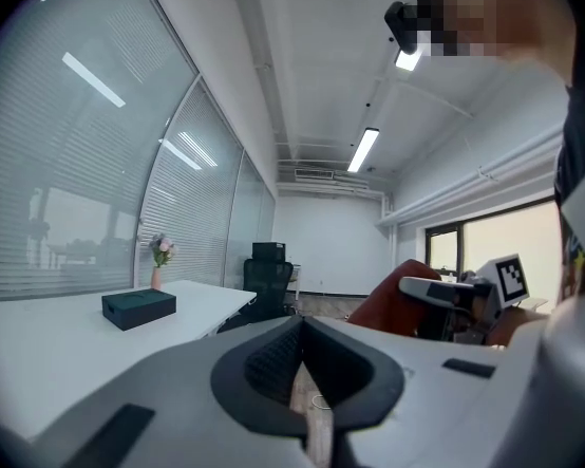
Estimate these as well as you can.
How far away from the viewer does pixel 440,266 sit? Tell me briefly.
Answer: Roughly 247 centimetres from the viewpoint.
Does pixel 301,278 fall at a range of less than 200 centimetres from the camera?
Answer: No
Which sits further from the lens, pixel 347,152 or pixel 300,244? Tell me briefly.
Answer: Pixel 300,244 lies farther out.
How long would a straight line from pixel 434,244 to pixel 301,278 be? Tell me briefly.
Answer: I get 330 centimetres.
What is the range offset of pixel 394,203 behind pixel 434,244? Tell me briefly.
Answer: It's 96 centimetres farther away.
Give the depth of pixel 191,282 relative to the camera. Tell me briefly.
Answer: It's roughly 109 centimetres from the lens.
